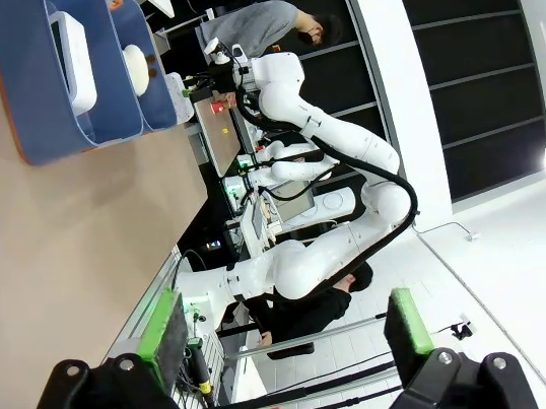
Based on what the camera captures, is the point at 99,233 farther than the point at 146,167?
No

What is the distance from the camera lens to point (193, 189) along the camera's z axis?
1.01 m

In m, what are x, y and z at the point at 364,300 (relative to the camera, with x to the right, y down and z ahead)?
(0.942, 0.992, 3.615)

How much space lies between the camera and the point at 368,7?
392.0 centimetres

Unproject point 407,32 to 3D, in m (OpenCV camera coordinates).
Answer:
(1.658, -2.098, 3.976)

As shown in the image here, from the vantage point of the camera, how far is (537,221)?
11.201ft

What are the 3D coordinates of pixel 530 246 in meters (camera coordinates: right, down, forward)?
(2.644, 0.444, 3.123)

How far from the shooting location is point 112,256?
1.665ft

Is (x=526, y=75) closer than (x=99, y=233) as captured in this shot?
No

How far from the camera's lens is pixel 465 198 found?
14.986ft

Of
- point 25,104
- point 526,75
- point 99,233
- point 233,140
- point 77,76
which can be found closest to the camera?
point 25,104

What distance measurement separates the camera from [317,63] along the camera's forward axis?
4385 millimetres

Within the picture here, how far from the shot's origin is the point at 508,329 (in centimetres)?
235.6

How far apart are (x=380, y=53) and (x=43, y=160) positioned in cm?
441.9

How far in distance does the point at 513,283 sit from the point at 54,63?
140.90 inches

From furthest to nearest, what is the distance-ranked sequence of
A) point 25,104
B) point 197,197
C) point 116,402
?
point 197,197 > point 25,104 > point 116,402

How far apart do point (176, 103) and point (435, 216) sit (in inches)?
174.55

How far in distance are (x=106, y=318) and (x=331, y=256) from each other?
0.62 m

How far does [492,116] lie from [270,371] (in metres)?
4.11

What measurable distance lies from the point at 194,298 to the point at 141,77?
2.040 ft

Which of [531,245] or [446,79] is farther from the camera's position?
[446,79]

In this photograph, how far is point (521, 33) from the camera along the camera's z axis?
375.2 centimetres

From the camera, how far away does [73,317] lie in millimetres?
375
